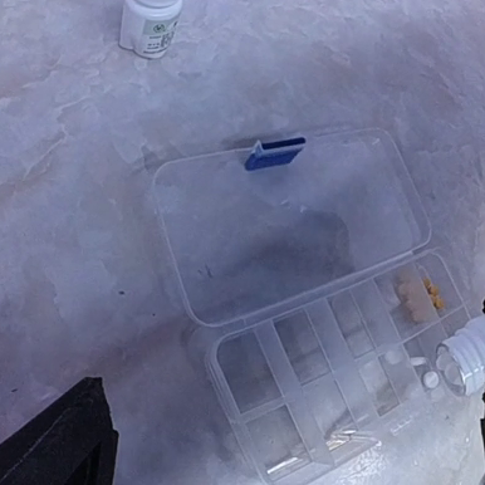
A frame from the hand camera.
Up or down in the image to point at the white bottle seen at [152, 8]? The gripper should go up.
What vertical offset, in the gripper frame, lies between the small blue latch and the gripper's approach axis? 9 mm up relative to the gripper axis.
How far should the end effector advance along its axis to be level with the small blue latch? Estimated 130 mm.
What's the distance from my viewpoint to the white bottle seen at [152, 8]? Roughly 190 mm from the viewpoint.
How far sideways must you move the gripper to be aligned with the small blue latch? My estimate is 8 mm to the left.
